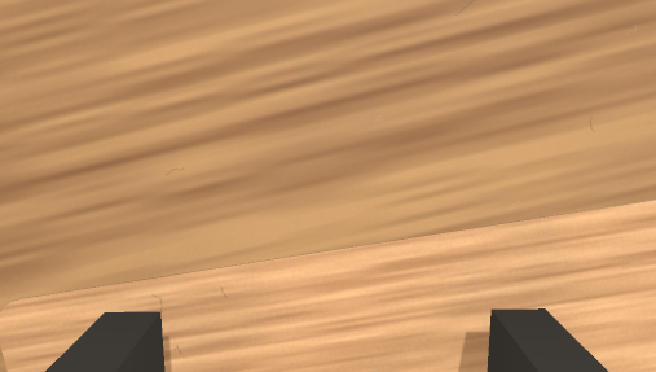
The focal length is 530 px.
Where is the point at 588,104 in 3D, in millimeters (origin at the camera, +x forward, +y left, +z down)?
(129, -65, -20)

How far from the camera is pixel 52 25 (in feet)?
0.423

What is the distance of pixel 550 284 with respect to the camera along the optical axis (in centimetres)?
13.4

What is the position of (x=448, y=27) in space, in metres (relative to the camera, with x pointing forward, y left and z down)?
(0.127, -0.029, -0.038)

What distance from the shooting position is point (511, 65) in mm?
128

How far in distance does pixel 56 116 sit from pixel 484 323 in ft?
0.395

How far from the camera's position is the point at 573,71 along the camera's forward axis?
0.421ft

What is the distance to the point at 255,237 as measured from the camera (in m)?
0.135

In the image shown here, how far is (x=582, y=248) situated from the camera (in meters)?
0.133

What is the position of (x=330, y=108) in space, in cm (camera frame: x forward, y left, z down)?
(13.0, -0.1, -1.9)

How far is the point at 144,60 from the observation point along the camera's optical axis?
130 mm

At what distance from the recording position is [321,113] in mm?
130

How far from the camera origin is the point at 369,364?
138 mm
